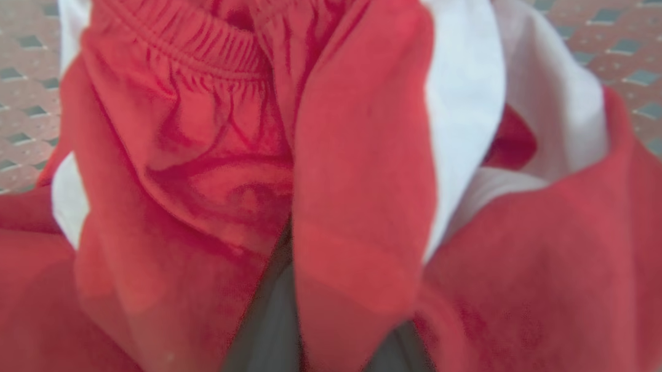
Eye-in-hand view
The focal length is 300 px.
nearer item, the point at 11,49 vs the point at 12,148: The point at 11,49.
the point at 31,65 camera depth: 4.1 inches.
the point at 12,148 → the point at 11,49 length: 1.7 inches.
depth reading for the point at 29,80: 4.2 inches.
